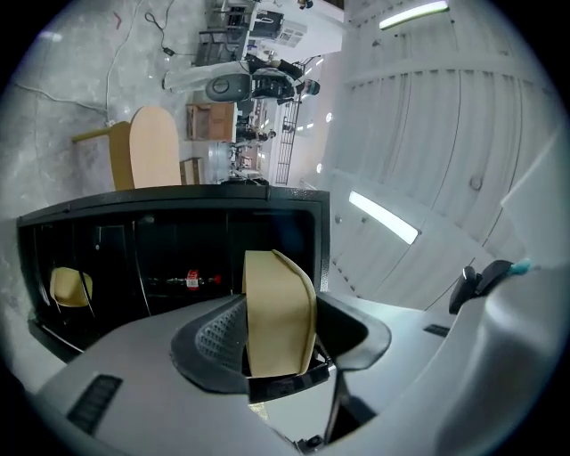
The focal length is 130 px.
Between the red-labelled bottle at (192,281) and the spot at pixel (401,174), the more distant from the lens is the spot at pixel (401,174).
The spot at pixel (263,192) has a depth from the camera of 18 centimeters.
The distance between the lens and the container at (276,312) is 8 centimeters.
